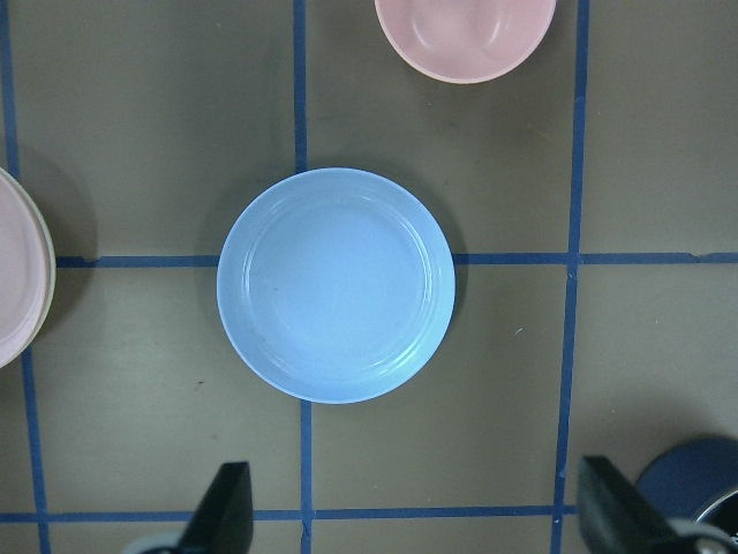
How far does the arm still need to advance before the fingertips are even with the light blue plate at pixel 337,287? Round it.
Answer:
31 centimetres
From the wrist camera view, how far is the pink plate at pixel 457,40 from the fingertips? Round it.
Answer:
38 centimetres
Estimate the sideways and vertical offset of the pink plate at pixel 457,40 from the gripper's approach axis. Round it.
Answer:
6 centimetres right, 22 centimetres up
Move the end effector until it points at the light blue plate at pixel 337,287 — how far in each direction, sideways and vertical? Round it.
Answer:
4 centimetres left, 1 centimetre up
